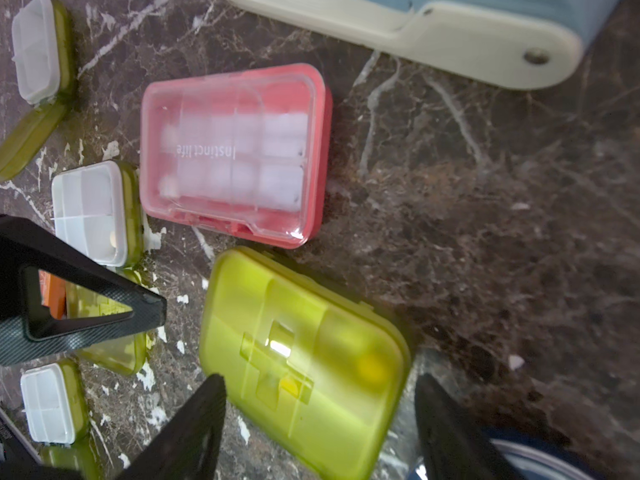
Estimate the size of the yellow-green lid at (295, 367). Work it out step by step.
Physical size ≈ 9.6 cm
Edges: (202, 322), (392, 414)
Size in pixels = √((392 - 202)² + (414 - 322)²) = 211 px
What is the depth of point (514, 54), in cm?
7.4
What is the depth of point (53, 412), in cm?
25.0
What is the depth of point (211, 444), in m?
0.084
